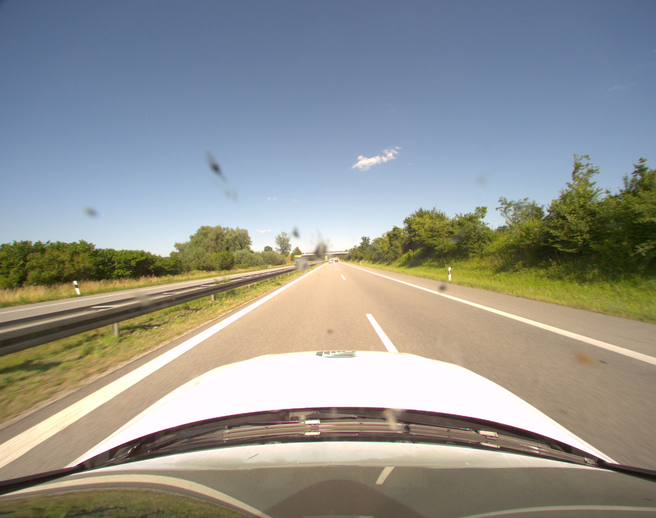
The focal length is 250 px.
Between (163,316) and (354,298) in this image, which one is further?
(354,298)

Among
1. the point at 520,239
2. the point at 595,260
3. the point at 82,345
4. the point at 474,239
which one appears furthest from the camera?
the point at 474,239

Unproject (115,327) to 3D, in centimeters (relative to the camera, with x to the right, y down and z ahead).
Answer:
(-436, 138, 492)

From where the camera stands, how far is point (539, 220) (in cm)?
1535

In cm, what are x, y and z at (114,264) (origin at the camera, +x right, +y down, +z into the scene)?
(-2559, 80, 2874)

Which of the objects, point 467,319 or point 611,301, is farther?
point 611,301

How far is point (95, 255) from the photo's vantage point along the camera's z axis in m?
27.1

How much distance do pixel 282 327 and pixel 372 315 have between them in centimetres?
239

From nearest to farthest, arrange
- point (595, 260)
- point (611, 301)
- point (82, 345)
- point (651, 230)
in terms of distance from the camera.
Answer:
point (82, 345) → point (611, 301) → point (651, 230) → point (595, 260)

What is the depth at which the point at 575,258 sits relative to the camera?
39.5 feet

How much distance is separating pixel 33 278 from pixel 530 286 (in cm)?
3594

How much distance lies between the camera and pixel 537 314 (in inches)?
252

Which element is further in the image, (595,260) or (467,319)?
(595,260)

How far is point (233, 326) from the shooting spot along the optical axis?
5.68m

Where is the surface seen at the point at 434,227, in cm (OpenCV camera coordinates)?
(1123, -322, 2697)

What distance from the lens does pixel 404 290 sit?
11.7 metres

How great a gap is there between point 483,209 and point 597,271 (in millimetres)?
19403

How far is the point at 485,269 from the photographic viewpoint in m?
17.3

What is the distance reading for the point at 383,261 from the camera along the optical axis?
54020 millimetres

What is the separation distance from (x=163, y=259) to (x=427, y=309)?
41.9 metres

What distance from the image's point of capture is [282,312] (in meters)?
7.21

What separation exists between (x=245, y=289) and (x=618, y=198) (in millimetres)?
17756

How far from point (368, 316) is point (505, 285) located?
852 centimetres
